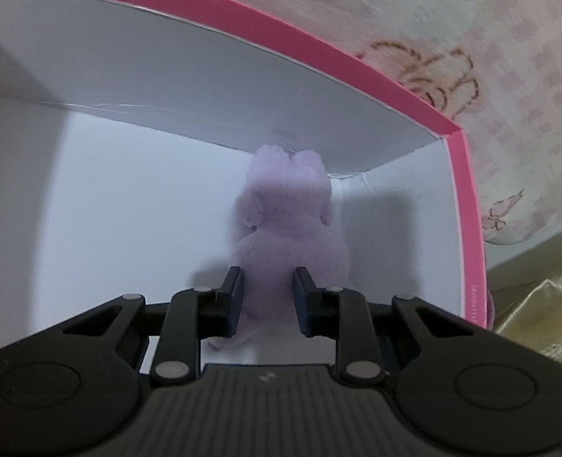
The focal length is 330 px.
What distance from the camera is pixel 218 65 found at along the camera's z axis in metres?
0.12

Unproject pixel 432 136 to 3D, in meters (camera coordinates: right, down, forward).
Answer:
(0.086, -0.050, 0.165)

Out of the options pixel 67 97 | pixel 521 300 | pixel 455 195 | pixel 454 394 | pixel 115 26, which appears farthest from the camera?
pixel 521 300

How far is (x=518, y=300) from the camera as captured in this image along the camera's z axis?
0.47 meters

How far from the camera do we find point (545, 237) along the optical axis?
1.889ft

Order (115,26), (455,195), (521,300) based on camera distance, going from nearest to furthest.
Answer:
1. (115,26)
2. (455,195)
3. (521,300)

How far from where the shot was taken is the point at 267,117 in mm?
154

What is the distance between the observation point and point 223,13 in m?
0.09

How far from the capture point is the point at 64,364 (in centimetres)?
5.5

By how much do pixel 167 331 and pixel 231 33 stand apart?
0.10 metres

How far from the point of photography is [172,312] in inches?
3.55

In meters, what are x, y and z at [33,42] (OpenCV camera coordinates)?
(-0.097, -0.071, 0.084)

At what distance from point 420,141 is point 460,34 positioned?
0.218ft

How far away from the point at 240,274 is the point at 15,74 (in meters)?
0.14

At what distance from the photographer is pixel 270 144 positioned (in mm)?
177

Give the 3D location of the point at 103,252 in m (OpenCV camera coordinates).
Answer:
(-0.090, 0.014, 0.148)

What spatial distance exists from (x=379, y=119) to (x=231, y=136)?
7.9cm

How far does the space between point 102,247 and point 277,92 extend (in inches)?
4.49

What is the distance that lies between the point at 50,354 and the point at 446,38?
0.619 feet

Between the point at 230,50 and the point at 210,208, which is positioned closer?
the point at 230,50

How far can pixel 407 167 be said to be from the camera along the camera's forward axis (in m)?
0.19

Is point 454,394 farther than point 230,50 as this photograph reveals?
No

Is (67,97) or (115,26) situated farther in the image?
(67,97)
